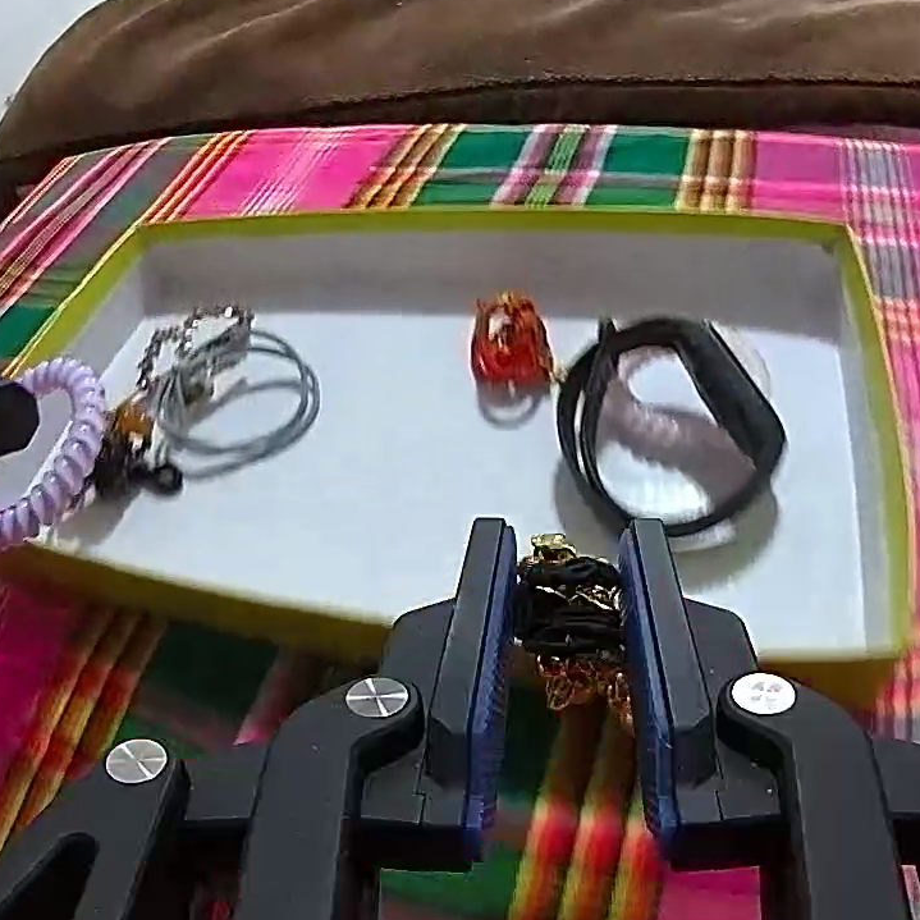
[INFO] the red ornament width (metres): 0.026
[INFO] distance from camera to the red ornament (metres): 0.247
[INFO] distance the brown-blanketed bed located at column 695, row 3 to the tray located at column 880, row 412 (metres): 0.581
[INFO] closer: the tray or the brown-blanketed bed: tray
